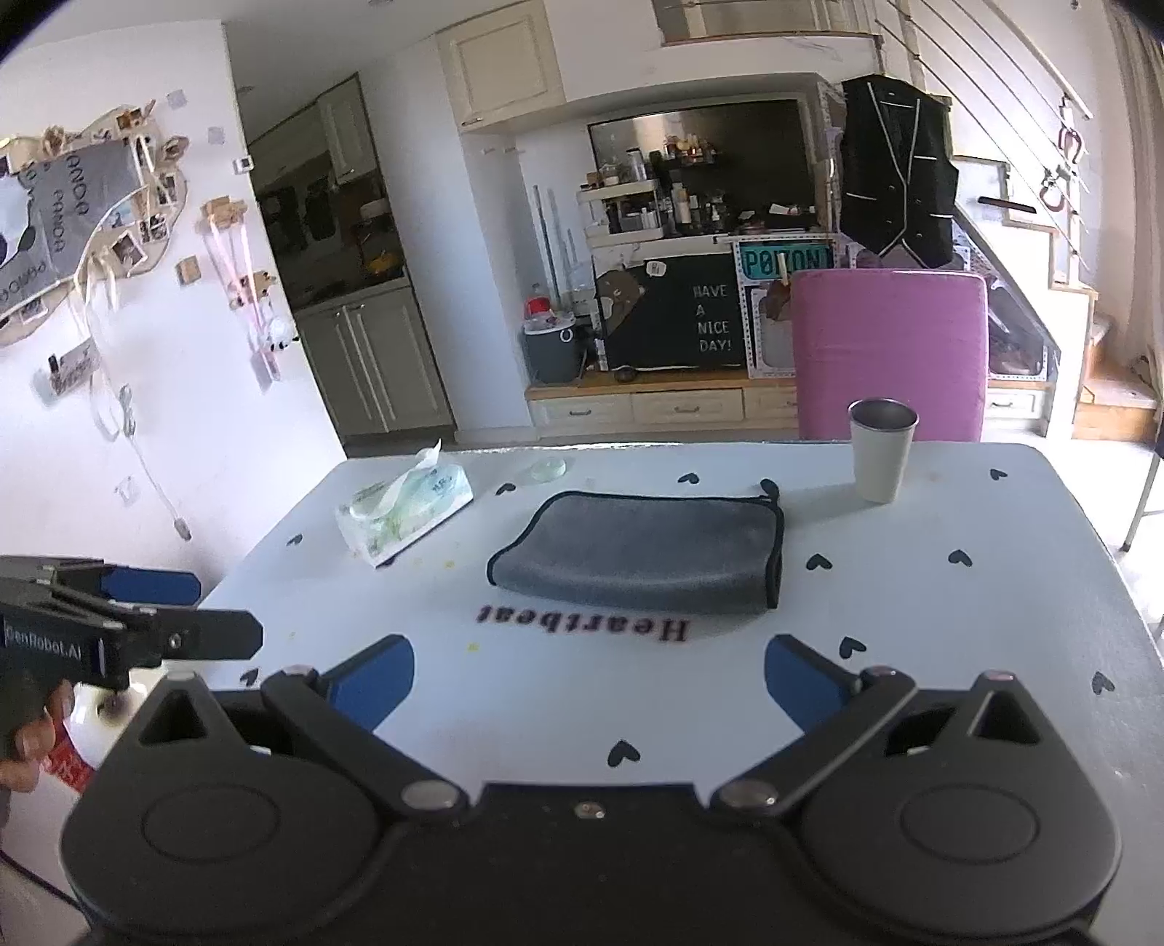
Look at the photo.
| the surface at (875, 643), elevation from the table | 0 mm |
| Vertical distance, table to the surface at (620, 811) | 319 mm |
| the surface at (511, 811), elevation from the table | 322 mm |
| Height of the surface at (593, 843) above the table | 321 mm |
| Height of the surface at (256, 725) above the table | 317 mm |
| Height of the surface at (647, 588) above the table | 20 mm |
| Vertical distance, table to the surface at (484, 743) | 0 mm |
